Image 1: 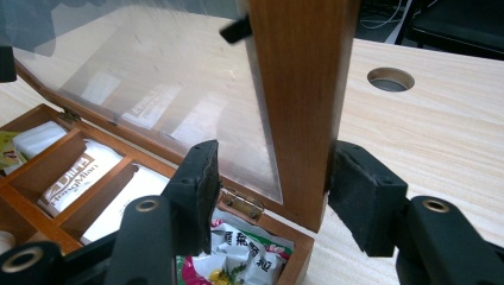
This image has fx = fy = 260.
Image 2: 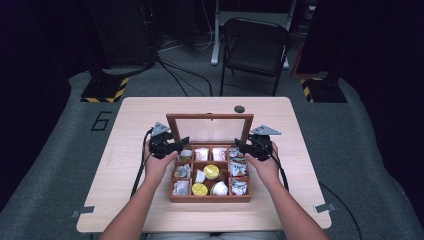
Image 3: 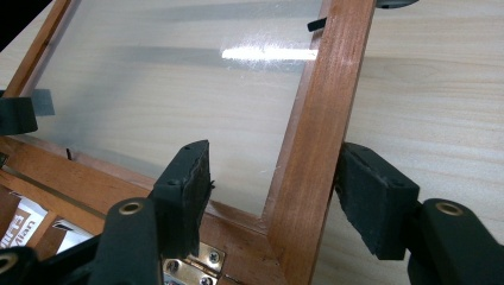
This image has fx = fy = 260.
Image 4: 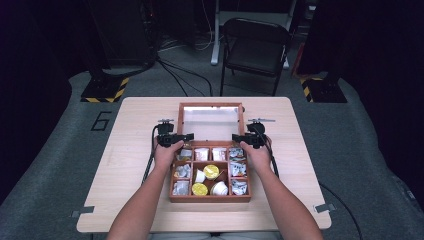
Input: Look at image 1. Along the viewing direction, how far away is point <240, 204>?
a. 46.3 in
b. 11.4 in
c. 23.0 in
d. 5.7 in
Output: d.
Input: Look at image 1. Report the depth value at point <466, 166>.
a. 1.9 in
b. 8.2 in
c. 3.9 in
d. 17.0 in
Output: b.
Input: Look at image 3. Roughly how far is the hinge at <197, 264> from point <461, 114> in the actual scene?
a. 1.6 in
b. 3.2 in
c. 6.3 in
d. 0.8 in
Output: c.
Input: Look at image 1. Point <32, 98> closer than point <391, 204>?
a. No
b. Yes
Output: a.
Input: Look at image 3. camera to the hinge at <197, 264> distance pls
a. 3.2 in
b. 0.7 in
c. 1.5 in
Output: a.
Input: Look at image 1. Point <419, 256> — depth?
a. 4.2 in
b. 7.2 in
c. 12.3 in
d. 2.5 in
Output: d.
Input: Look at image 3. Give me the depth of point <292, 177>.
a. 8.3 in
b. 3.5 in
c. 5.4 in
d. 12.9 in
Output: b.
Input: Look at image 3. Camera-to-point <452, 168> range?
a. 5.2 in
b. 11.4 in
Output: a.
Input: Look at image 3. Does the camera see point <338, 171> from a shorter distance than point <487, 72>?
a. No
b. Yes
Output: b.
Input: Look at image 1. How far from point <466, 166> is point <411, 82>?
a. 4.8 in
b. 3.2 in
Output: a.
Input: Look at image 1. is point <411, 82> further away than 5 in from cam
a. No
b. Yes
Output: b.
